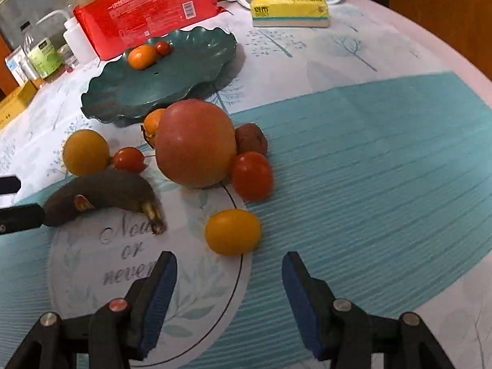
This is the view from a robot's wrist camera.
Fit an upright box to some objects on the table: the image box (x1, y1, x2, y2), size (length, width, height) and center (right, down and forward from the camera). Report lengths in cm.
- yellow orange fruit: [205, 209, 261, 256], [3.5, 2.6, 2.8], [-0.7, 3.6, 16.7] cm
- red apple: [155, 99, 236, 188], [5.5, 5.3, 6.2], [-3.4, -2.3, 18.9] cm

